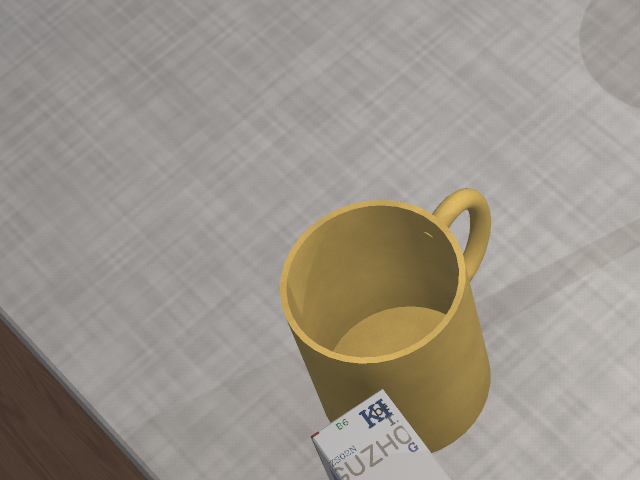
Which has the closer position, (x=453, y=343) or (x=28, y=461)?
(x=453, y=343)

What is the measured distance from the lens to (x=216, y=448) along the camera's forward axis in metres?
0.95

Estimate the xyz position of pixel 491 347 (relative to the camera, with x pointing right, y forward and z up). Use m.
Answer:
(0.083, 0.951, -0.052)

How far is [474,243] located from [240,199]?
145 mm

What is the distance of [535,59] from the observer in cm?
103.5

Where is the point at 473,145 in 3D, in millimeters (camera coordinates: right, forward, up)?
(79, 1014, 49)

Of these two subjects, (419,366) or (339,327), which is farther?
(339,327)

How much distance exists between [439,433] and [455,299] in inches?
3.46

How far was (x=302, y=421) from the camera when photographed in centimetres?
95.0

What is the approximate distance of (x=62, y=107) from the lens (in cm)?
107.7

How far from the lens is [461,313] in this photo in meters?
0.86

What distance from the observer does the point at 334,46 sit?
106.4 cm

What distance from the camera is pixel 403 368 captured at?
85.4cm

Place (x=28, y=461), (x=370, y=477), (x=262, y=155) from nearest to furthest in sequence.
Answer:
(x=370, y=477), (x=262, y=155), (x=28, y=461)

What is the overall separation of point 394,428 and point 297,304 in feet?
0.30

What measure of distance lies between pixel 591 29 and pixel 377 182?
0.468 ft

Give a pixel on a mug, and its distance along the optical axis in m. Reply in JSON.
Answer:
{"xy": [388, 306], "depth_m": 0.966}

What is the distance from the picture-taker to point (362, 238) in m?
0.91
